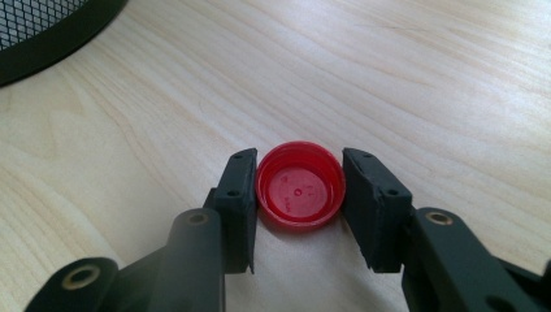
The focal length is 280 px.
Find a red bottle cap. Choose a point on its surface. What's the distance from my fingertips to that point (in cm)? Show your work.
Where the fingertips would meet: at (297, 172), depth ≈ 11.2 cm
Red bottle cap: at (299, 185), depth ≈ 9.5 cm
Forward = object depth - fingertip depth = 9.5 - 11.2 = -1.7 cm
Right of the fingertips ≈ -0.1 cm
Down from the fingertips ≈ 0.3 cm
Straight-line distance = √(forward² + right² + down²) = √((-1.7)² + (-0.1)² + 0.3²) = 1.7 cm
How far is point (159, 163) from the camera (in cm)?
12.2
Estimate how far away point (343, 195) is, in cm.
8.8
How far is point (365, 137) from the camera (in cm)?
12.6
